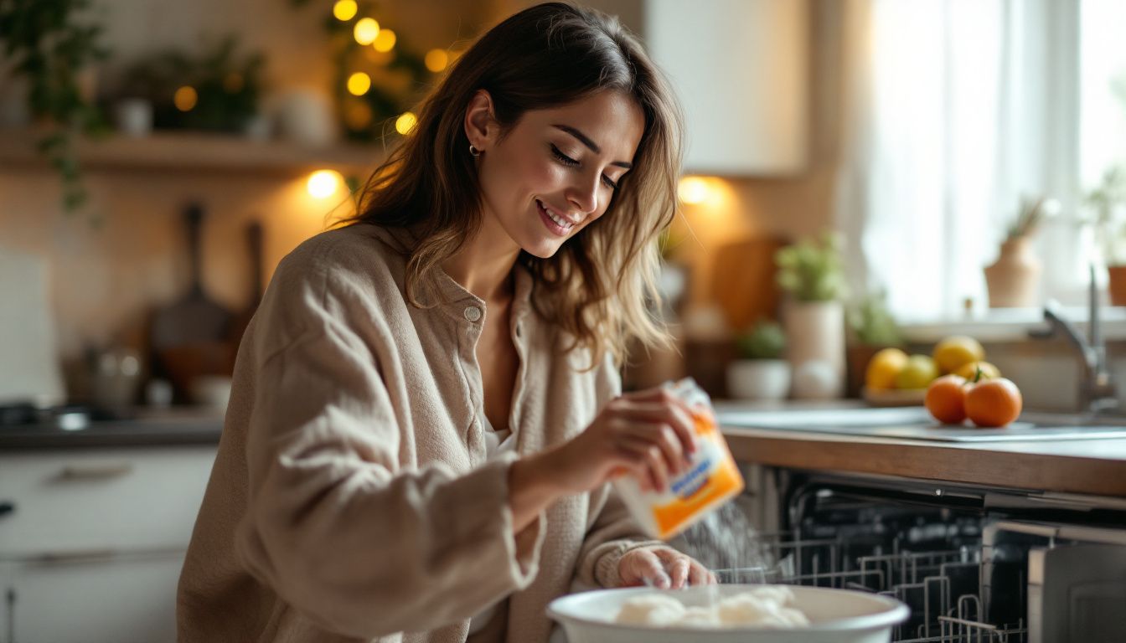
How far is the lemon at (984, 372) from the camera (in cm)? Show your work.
Edge pixels: (954, 373), (997, 368)
Real size ≈ 6.9 cm
Size in pixels = √((997 - 954)² + (373 - 368)²) = 43 px
Focal length ≈ 1160 px
Depth = focal length · real size / size in pixels = 1160 · 6.9 / 43 = 186.1 cm
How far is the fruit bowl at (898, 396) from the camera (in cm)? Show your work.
Edge pixels: (862, 397), (925, 396)
Real size ≈ 12.9 cm
Size in pixels = √((925 - 862)² + (397 - 396)²) = 63 px
Depth = focal length · real size / size in pixels = 1160 · 12.9 / 63 = 237.5 cm
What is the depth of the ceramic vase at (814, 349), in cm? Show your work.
Edge pixels: (813, 301), (816, 399)
Real size ≈ 24.1 cm
Size in pixels = √((816 - 813)² + (399 - 301)²) = 98 px
Depth = focal length · real size / size in pixels = 1160 · 24.1 / 98 = 285.3 cm
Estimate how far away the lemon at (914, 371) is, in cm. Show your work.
Edge pixels: (897, 375), (939, 375)
Real size ≈ 8.6 cm
Size in pixels = 939 - 897 = 42 px
Depth = focal length · real size / size in pixels = 1160 · 8.6 / 42 = 237.5 cm
